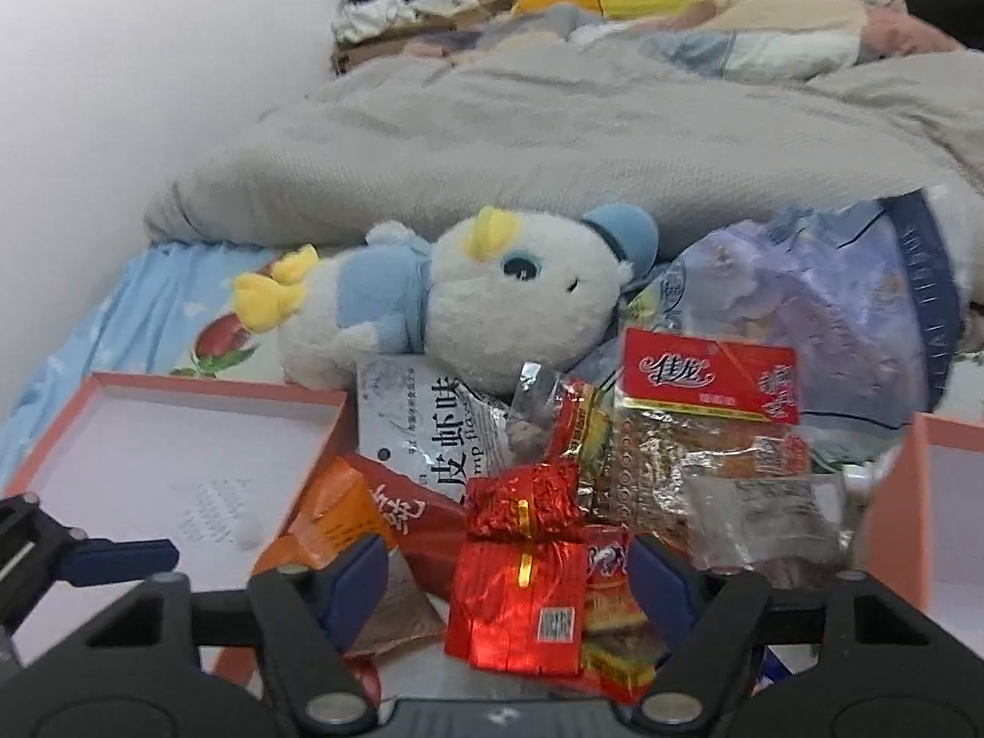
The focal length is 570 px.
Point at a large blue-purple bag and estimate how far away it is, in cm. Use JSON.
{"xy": [829, 300], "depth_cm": 26.4}
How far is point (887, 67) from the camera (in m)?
0.494
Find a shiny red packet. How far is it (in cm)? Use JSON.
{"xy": [521, 609], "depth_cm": 22.6}
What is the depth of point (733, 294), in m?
0.307
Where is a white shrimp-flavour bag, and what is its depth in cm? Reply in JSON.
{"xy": [421, 424], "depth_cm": 33.5}
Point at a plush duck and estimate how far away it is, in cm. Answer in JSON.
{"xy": [467, 300], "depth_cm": 32.2}
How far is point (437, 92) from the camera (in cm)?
55.8
